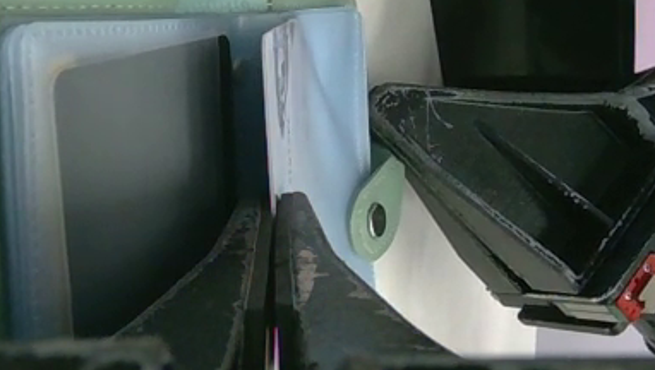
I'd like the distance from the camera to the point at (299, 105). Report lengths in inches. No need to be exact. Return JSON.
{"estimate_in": 7}
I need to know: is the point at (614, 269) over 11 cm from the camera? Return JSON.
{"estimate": true}
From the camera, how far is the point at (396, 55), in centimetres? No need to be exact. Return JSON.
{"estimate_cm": 27}
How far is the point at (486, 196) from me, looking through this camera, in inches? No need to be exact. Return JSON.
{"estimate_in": 9}
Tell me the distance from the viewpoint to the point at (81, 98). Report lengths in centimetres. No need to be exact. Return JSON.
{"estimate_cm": 11}
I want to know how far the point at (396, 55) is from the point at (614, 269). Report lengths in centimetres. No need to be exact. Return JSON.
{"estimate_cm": 11}
